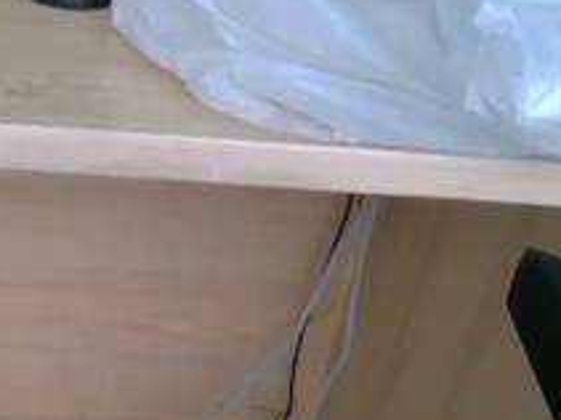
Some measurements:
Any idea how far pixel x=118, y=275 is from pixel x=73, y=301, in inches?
2.2in
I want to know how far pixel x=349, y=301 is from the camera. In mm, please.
860mm
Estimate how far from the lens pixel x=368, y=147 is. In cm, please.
33.6cm
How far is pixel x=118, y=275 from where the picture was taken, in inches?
33.0in
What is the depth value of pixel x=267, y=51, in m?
0.333m
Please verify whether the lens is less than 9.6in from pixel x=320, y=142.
Nope
